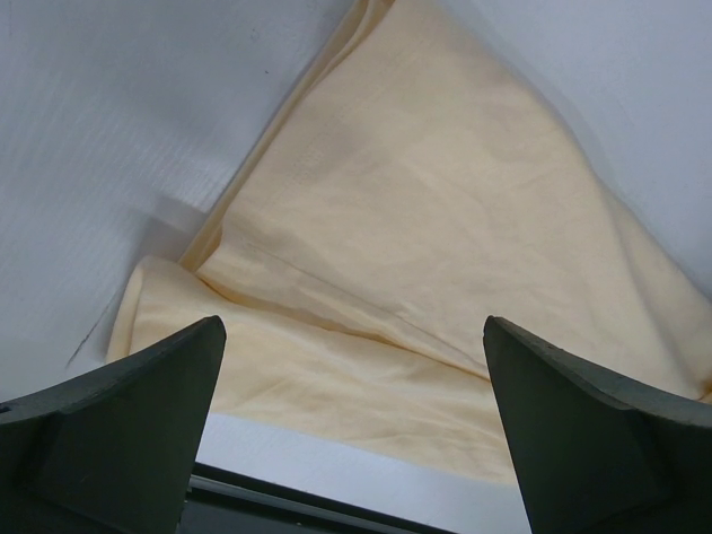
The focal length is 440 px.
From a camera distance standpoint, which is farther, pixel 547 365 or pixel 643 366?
pixel 643 366

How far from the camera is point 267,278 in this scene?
0.234m

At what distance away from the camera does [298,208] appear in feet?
0.712

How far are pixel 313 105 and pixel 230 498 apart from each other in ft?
0.961

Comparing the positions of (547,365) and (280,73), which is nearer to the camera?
(547,365)

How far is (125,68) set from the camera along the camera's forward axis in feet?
0.563

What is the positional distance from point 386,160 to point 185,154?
0.299 feet

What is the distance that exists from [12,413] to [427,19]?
0.189 meters

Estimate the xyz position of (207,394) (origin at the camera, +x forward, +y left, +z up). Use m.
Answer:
(0.131, 0.045, -0.038)

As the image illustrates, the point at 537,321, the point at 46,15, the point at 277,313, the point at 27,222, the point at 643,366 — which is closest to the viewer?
the point at 46,15

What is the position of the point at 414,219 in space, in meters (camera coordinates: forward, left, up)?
(0.233, -0.031, 0.025)

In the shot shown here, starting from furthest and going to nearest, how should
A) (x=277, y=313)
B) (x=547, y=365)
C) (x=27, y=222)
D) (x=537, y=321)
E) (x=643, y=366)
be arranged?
(x=643, y=366) → (x=537, y=321) → (x=277, y=313) → (x=27, y=222) → (x=547, y=365)

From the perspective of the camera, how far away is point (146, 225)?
206 mm

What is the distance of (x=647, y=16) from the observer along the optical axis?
201 mm

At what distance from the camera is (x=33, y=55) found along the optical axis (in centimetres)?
16.3

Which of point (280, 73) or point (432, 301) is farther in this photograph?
point (432, 301)

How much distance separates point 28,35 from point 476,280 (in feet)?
0.767

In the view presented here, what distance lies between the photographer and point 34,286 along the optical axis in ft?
0.690

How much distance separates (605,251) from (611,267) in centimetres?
1.5

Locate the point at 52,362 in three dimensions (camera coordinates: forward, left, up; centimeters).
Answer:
(23.5, 16.3, -5.2)

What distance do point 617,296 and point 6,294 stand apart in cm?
35.1

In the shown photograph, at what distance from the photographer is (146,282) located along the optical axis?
0.711 feet

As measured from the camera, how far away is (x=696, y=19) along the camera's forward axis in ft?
0.677
